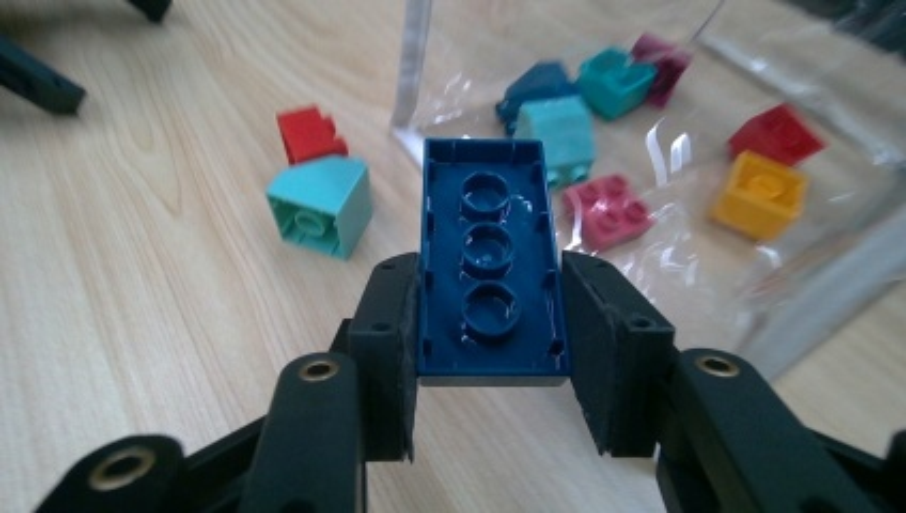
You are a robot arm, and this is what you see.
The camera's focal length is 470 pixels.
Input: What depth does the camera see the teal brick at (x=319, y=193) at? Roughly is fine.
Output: about 0.18 m
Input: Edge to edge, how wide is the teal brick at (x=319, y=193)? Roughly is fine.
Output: about 0.04 m
